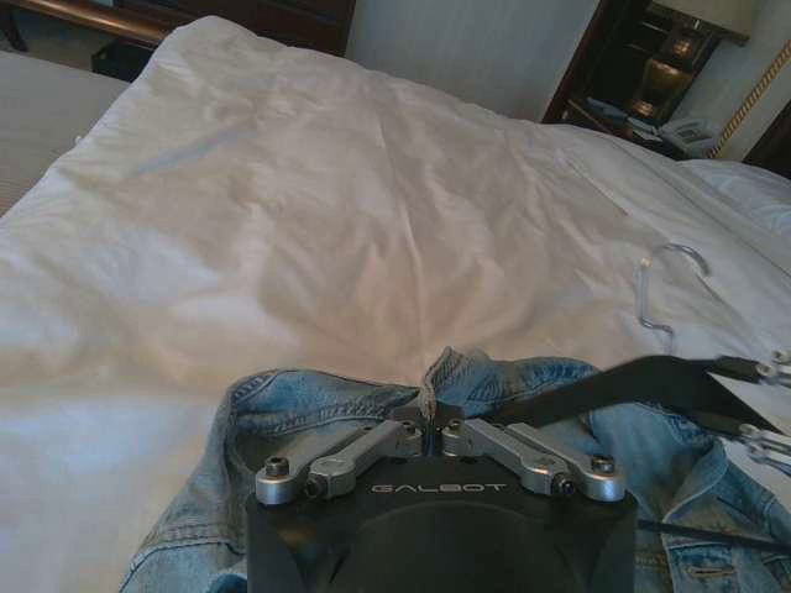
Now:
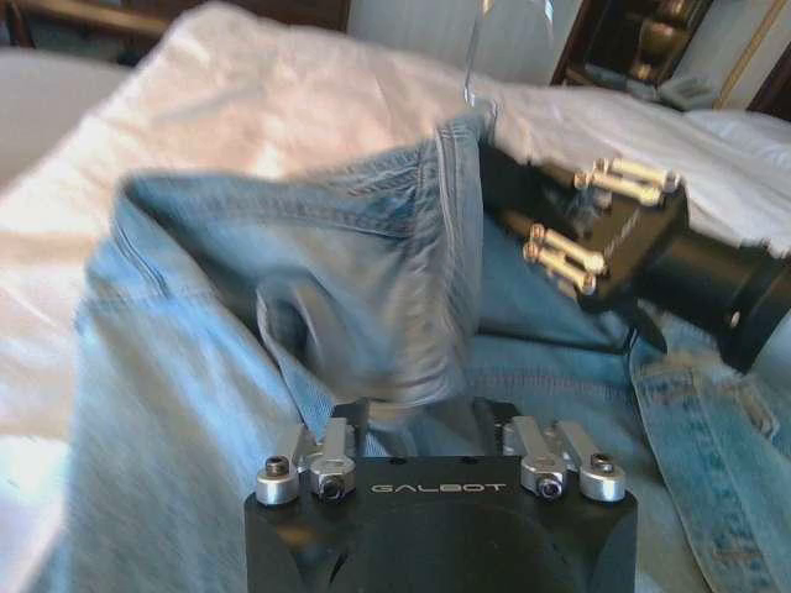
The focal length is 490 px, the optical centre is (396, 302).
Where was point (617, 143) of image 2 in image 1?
[620, 199]
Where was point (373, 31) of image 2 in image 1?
[374, 41]
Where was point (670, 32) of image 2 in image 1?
[674, 73]
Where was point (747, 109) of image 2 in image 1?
[745, 160]
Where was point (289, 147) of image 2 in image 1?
[280, 212]
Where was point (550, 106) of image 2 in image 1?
[554, 149]
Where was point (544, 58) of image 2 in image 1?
[543, 79]
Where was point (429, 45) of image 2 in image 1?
[430, 59]
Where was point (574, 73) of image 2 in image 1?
[574, 105]
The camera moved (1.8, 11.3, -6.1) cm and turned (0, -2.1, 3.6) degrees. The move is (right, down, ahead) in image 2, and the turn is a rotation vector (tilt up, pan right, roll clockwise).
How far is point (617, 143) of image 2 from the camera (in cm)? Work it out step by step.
In image 1: (620, 199)
Lens distortion: small
Without the rotation = (620, 199) rotated by (0, 2.1, -3.6) degrees = (635, 183)
Parallax in y = 183 - 143 = 40 px
Pixels from centre = 183 - 302 = -119 px
Depth = (focal length · move down - pixels from centre · move ahead) / parallax = (490 · 11.3 - (-119) · (-6.1)) / 40 = (5537 - 725.9) / 40 = 4811.1 / 40 = 120.3 cm
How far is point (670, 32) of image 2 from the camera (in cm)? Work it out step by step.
In image 1: (674, 73)
Lens distortion: small
Without the rotation = (674, 73) rotated by (0, 2.1, -3.6) degrees = (683, 50)
Parallax in y = 50 - 32 = 18 px
Pixels from centre = 50 - 302 = -252 px
Depth = (focal length · move down - pixels from centre · move ahead) / parallax = (490 · 11.3 - (-252) · (-6.1)) / 18 = (5537 - 1537.2) / 18 = 3999.8 / 18 = 222.2 cm
